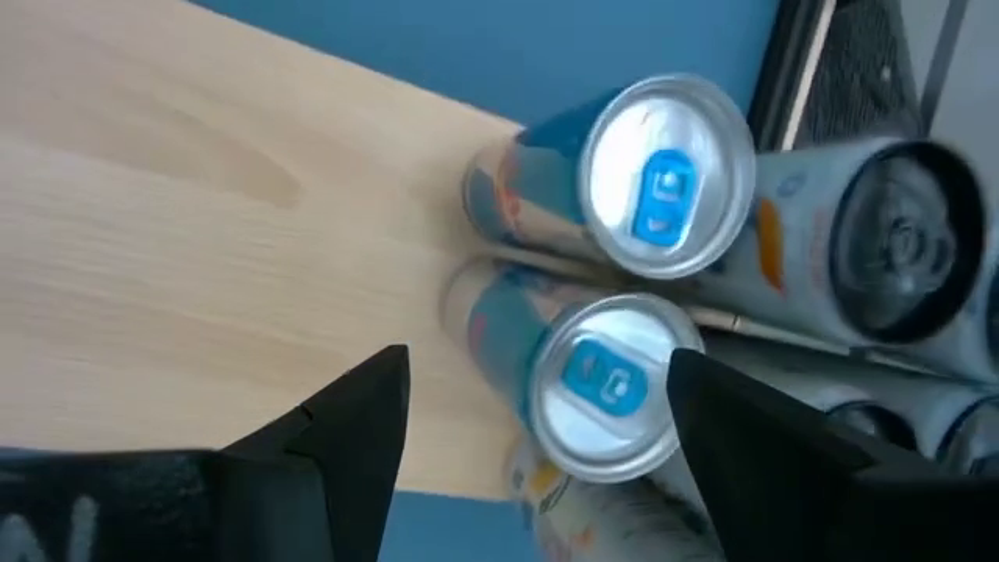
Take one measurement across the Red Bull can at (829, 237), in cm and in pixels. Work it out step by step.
True span ≈ 5.2 cm
Edge pixels: (804, 333), (856, 141)
Span in the image = √((856 - 804)² + (333 - 141)²) = 199 px
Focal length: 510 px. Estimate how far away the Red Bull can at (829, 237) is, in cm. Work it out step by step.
Distance from the camera = focal length · true span / span in the image = 510 · 5.2 / 199 = 13.3 cm
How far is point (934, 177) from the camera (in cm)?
13.2
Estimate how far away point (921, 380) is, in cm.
15.8
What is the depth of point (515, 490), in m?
0.253
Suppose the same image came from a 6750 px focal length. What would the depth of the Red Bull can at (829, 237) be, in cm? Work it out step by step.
Distance from the camera = focal length · true span / span in the image = 6750 · 5.2 / 199 = 176.4 cm
